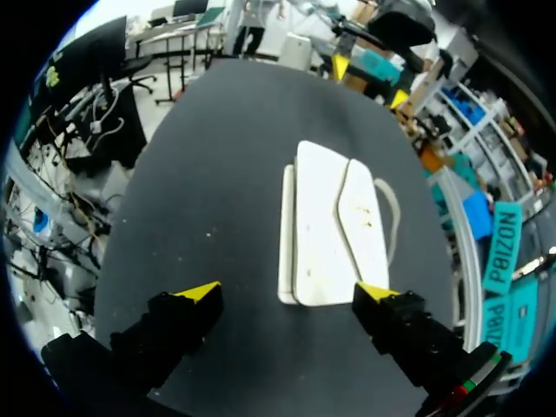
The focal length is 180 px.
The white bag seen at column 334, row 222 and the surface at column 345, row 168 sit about 91 mm from each other.
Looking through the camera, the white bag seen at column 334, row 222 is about 200 mm away.
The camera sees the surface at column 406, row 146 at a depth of 485 mm.
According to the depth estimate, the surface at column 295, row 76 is 481 mm from the camera.
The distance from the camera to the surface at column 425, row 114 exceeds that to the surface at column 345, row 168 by 1886 mm.
